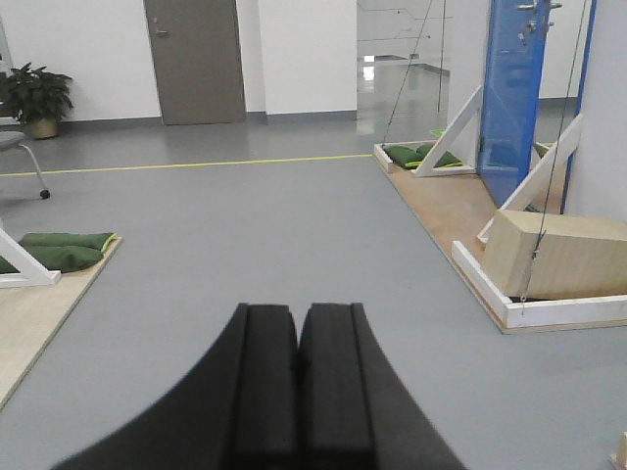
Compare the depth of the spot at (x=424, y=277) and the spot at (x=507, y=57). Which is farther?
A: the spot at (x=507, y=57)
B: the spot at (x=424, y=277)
A: the spot at (x=507, y=57)
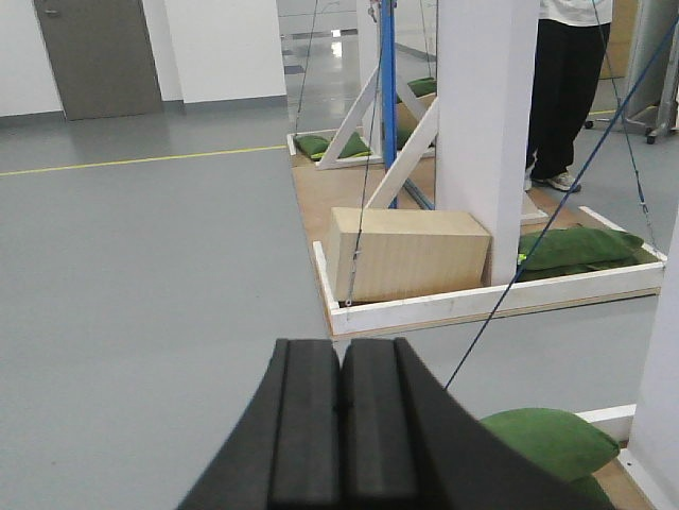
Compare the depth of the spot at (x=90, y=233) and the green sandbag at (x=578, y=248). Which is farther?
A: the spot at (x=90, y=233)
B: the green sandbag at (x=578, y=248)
A: the spot at (x=90, y=233)
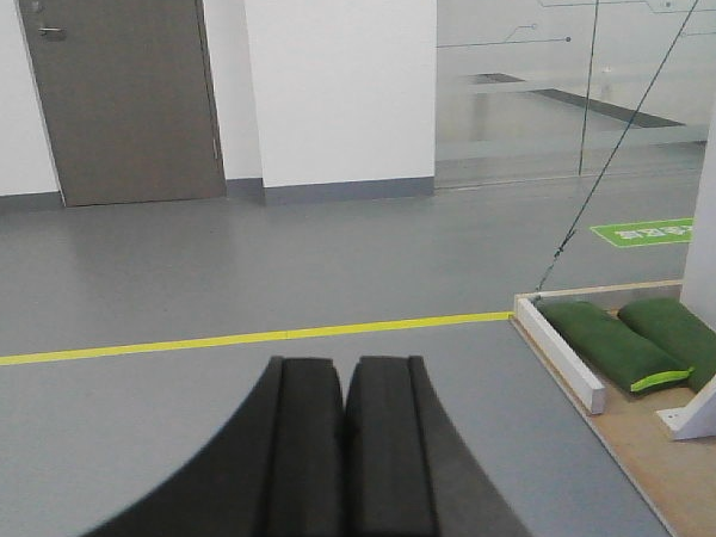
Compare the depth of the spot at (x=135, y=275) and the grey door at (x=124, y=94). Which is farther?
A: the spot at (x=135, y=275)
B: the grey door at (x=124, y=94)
B: the grey door at (x=124, y=94)
